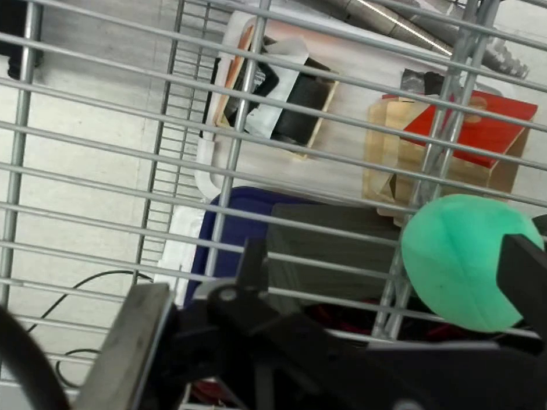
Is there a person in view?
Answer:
No, no person is visible.
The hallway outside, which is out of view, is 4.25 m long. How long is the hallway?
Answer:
4.25 m
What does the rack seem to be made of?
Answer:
Metal wire
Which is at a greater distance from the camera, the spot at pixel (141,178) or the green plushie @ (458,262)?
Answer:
The spot at pixel (141,178)
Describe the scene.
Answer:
A metal wire rack fills much of the view, with boxes, a dark blue item and a grey container seen through its bars. A rounded mint-green object is on the right, next to dark gripper parts. A pale floor with a thin black cable is on the left.
